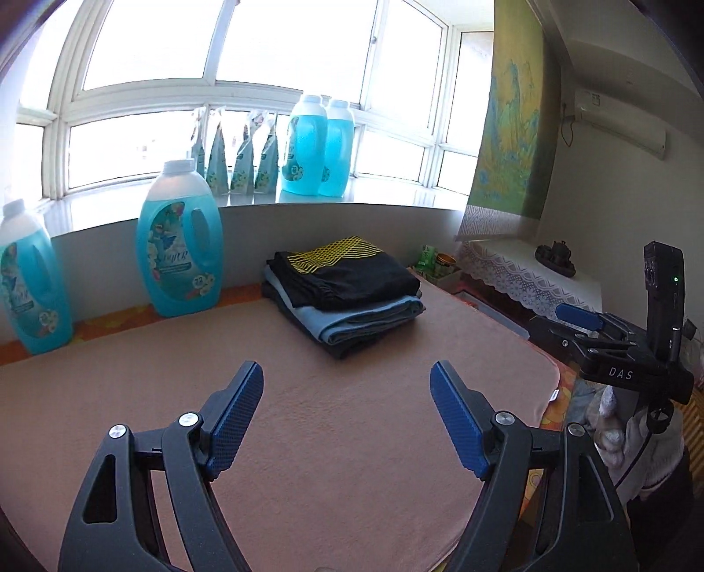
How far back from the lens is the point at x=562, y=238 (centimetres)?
165.1 centimetres
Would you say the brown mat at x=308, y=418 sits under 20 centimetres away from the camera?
no
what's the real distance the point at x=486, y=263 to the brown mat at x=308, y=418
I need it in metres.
1.005 metres
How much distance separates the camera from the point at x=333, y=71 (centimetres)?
113.0 centimetres
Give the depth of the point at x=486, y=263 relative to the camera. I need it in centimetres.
103.3 centimetres
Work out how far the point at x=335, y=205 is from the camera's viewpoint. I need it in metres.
0.633 metres
